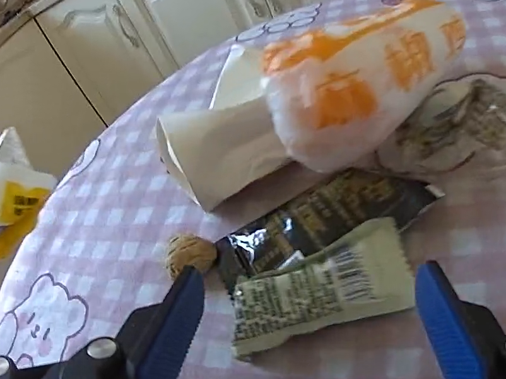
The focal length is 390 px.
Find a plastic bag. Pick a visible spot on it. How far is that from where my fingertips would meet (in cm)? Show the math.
Where the fingertips would meet: pixel (311, 279), depth: about 12.9 cm
Plastic bag: pixel (341, 86), depth: about 13.5 cm
Forward = object depth - fingertip depth = 13.5 - 12.9 = 0.6 cm
Right of the fingertips: about 1.0 cm
Down from the fingertips: about -6.6 cm
Straight-line distance = sqrt(forward^2 + right^2 + down^2) = sqrt(0.6^2 + 1.0^2 + (-6.6)^2) = 6.7 cm
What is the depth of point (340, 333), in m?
0.135
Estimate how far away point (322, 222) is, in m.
0.157
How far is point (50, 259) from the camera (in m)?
0.209
